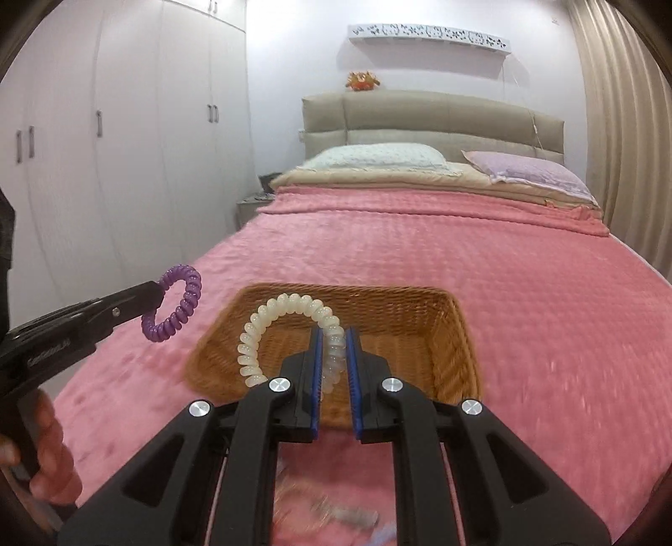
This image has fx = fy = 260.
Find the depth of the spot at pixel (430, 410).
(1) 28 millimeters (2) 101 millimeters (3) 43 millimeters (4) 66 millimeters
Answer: 4
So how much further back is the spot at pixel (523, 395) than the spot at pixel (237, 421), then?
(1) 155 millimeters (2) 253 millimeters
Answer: 1
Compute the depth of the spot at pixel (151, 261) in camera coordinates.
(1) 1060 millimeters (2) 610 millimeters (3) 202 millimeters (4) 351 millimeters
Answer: 1
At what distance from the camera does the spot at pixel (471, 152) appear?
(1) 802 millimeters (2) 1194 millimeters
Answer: 2
